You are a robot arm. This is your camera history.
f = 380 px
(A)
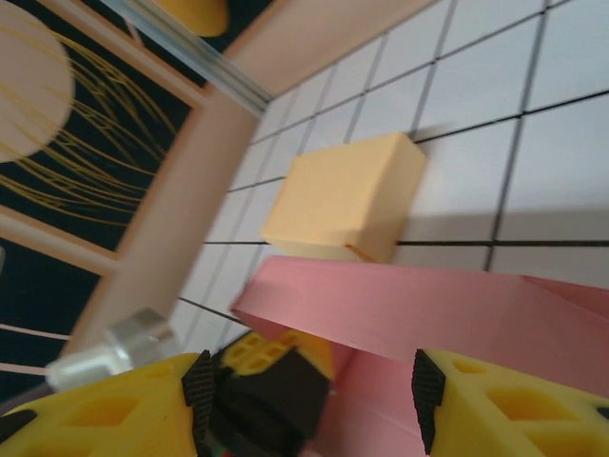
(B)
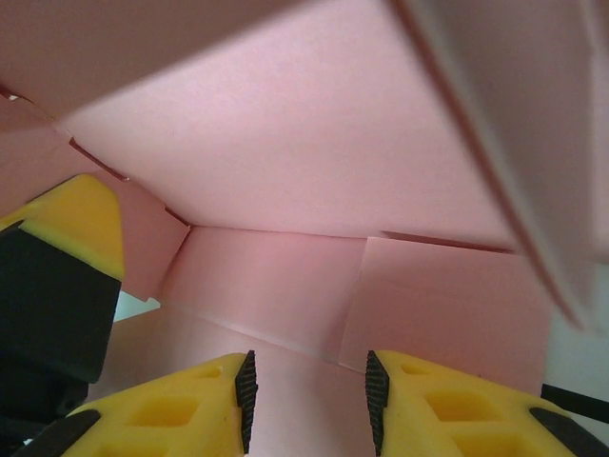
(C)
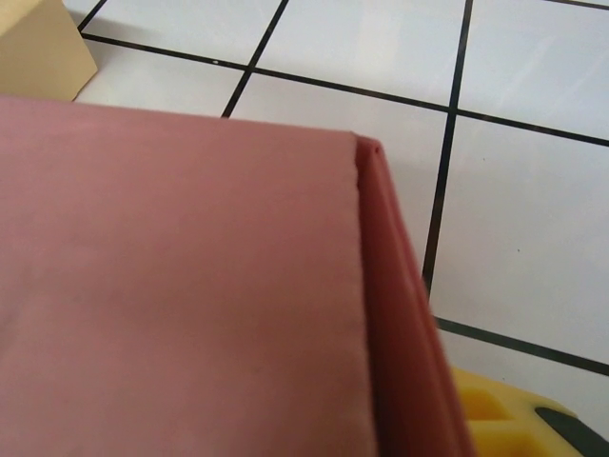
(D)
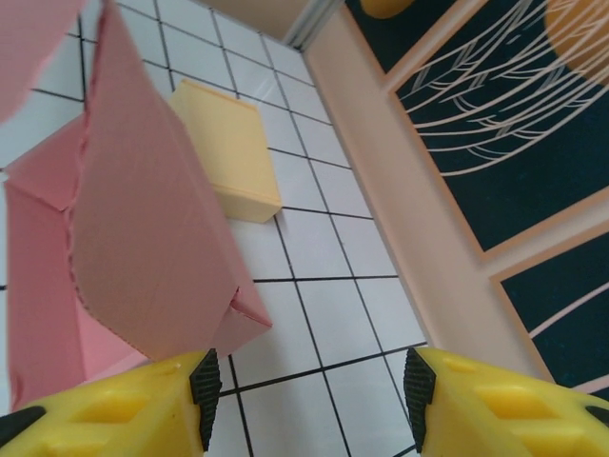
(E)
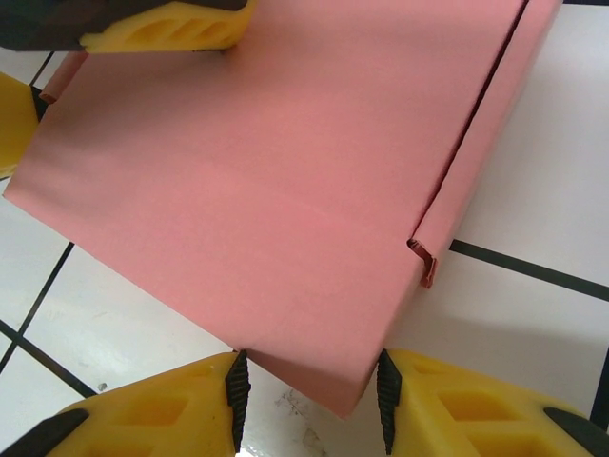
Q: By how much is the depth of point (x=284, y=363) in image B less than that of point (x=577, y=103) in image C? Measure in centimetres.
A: 4.7 centimeters
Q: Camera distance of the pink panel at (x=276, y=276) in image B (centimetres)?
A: 14.2 centimeters
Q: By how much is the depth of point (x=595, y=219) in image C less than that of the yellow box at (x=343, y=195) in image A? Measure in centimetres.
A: 16.4 centimeters
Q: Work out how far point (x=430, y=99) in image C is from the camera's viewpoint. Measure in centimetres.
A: 17.6 centimeters
